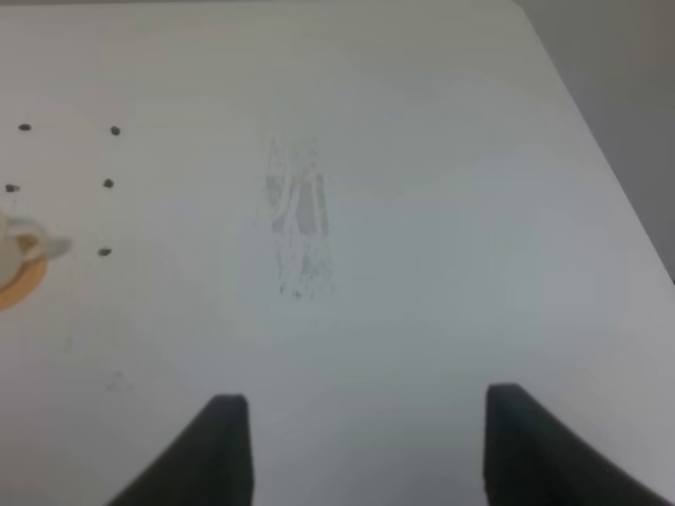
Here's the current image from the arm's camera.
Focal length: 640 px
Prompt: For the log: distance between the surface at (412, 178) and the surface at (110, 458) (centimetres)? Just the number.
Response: 30.1

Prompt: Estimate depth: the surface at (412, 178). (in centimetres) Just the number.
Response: 51.9

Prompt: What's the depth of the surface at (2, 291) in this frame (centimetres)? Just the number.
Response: 41.8

